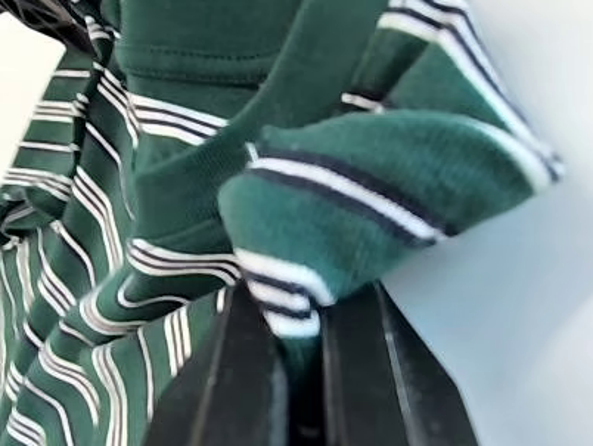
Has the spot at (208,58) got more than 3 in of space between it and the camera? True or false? True
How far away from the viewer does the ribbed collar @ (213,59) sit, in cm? I'd estimate 12.6 cm.
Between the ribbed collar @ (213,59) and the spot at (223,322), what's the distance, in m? About 0.088 m apart.
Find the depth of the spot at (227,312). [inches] 2.5 in from the camera.
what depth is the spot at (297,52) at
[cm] The depth is 10.2 cm.
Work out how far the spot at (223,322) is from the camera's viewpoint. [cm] Estimated at 6.3 cm.
